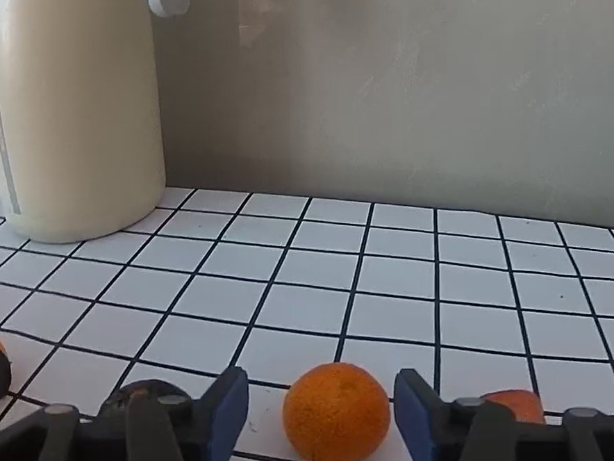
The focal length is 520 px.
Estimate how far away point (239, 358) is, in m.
0.241
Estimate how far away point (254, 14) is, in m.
0.369
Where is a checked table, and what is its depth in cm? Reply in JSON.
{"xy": [544, 286], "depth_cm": 29.8}
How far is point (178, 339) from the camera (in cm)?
25.2
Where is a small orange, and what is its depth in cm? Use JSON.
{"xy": [335, 414], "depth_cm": 17.6}
